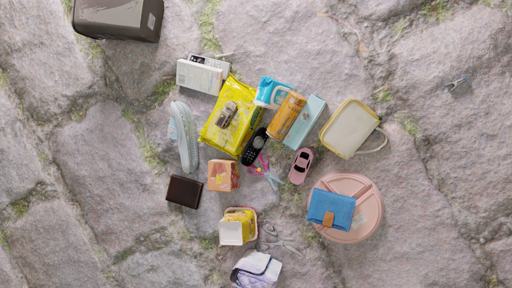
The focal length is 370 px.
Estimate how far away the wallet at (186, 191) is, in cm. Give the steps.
Edges: (168, 186), (200, 196)
True span: about 11.7 cm
Span in pixels = sqrt((200 - 168)^2 + (196 - 186)^2) = 34 px
Distance from the camera = focal length * true span / span in pixels = 370 * 11.7 / 34 = 127.3 cm
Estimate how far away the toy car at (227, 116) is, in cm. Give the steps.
Edges: (234, 102), (220, 127)
True span: about 9.0 cm
Span in pixels = sqrt((234 - 220)^2 + (127 - 102)^2) = 29 px
Distance from the camera = focal length * true span / span in pixels = 370 * 9.0 / 29 = 114.8 cm
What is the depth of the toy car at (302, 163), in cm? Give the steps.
Edges: (308, 147), (293, 184)
True span: about 12.2 cm
Span in pixels = sqrt((308 - 293)^2 + (184 - 147)^2) = 40 px
Distance from the camera = focal length * true span / span in pixels = 370 * 12.2 / 40 = 112.8 cm
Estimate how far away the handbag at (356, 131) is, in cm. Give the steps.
Edges: (335, 110), (380, 149)
True span: about 17.5 cm
Span in pixels = sqrt((380 - 335)^2 + (149 - 110)^2) = 60 px
Distance from the camera = focal length * true span / span in pixels = 370 * 17.5 / 60 = 107.9 cm
